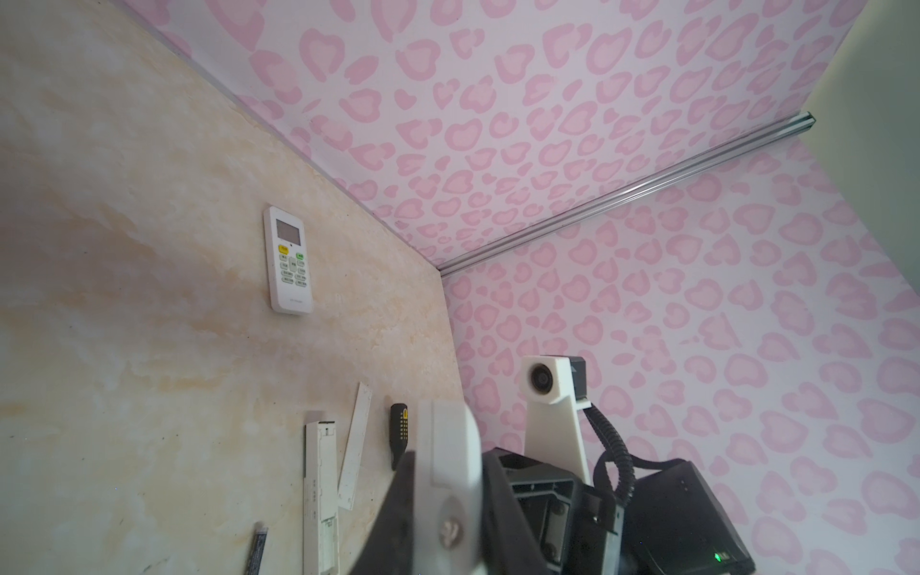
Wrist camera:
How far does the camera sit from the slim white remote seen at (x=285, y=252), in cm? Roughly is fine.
41 centimetres
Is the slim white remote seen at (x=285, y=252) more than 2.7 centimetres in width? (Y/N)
Y
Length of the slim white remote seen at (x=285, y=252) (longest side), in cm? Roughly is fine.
13 centimetres
